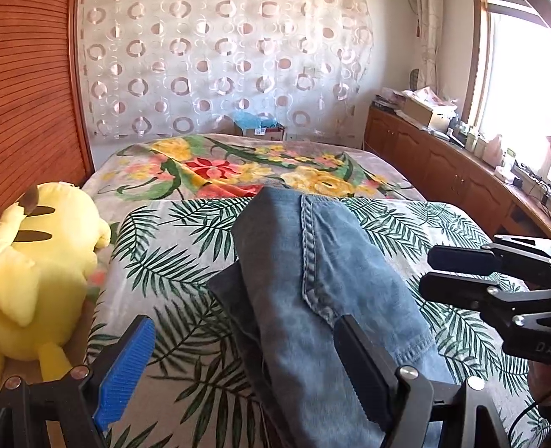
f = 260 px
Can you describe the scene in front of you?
I'm looking at a bed in a bright room, with a crumpled piece of denim lying on its printed cover. A big plush toy sits to the left, and a wooden cabinet with various items on top runs along the right beneath a window. My black and blue gripper fingers reach in from the bottom, and another dark mechanical part shows at the right edge.
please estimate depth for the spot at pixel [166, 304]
About 0.214 m
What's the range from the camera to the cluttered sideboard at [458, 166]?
About 1.236 m
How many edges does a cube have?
A cube has twelve edges.
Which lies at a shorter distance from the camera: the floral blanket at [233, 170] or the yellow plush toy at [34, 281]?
The yellow plush toy
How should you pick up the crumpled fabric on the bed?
Pinch a raised fold and lift slowly
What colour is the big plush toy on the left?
Mostly yellow
